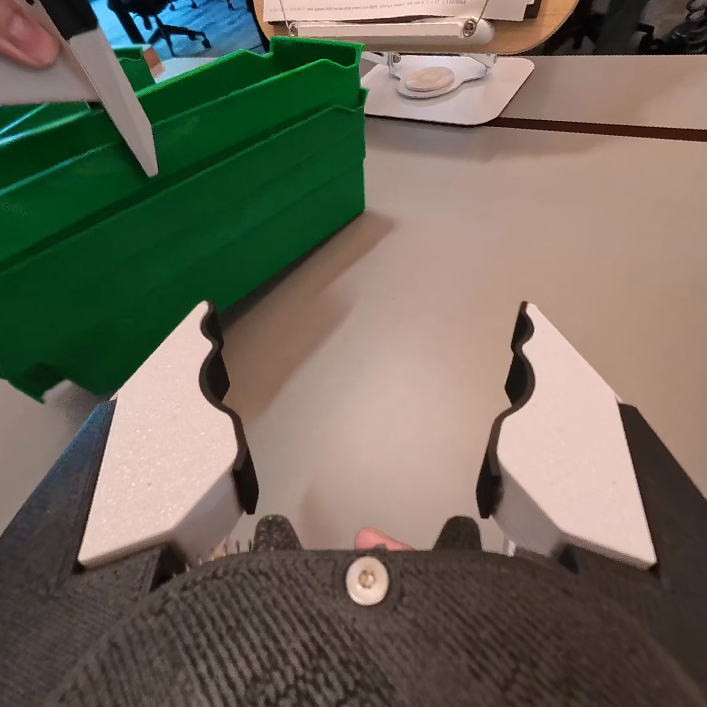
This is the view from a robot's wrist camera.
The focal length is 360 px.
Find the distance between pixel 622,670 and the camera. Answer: 44 millimeters
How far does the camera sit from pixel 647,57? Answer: 384 millimeters
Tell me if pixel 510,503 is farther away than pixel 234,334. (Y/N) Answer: N
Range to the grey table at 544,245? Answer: 277 millimeters
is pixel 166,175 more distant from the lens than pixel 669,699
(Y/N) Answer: Y
